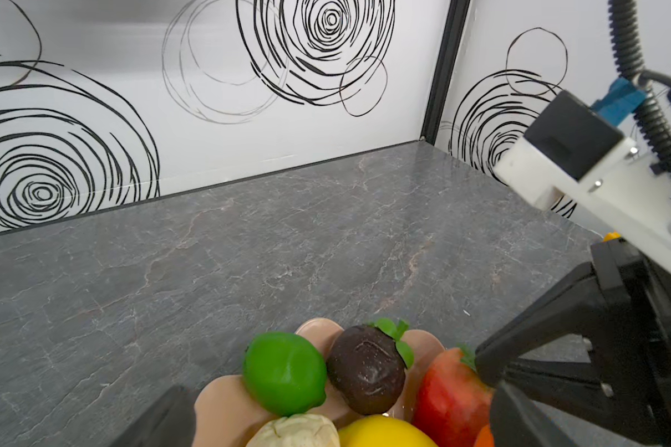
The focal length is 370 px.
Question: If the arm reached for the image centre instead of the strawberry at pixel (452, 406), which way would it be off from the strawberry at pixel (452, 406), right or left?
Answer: Left

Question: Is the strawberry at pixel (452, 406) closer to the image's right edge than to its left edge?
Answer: Yes

